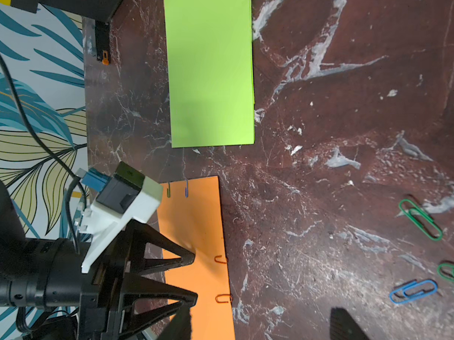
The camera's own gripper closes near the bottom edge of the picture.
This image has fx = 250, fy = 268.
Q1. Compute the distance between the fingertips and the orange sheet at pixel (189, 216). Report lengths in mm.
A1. 245 mm

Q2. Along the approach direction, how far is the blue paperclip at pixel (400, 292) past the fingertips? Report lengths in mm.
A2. 52 mm

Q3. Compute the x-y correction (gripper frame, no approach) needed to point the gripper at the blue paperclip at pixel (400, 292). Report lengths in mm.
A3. Right by 91 mm / down by 46 mm

